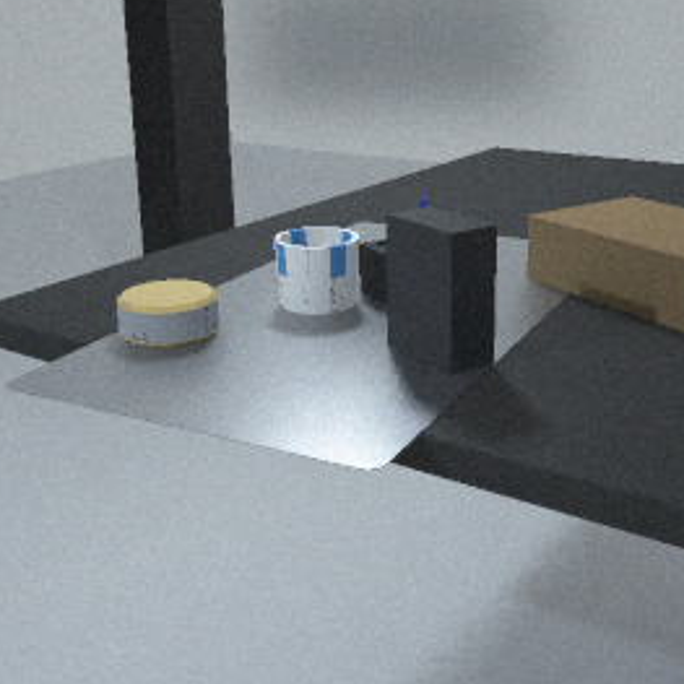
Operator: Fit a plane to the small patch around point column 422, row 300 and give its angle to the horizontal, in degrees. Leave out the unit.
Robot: 90
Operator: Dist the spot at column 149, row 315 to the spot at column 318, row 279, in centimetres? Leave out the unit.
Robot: 15.6
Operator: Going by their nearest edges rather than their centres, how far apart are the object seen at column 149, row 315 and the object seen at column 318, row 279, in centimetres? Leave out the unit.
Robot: 6.5
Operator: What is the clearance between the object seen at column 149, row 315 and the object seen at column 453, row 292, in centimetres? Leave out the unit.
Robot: 14.9
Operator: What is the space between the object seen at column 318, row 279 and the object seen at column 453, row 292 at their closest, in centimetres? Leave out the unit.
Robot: 9.4
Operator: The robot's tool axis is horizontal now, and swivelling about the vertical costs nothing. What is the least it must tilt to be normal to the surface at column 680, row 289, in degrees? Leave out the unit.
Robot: 0
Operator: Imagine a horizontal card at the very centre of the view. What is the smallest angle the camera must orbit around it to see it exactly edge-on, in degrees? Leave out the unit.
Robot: 20
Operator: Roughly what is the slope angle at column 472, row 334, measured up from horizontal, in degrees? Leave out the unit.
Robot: 90
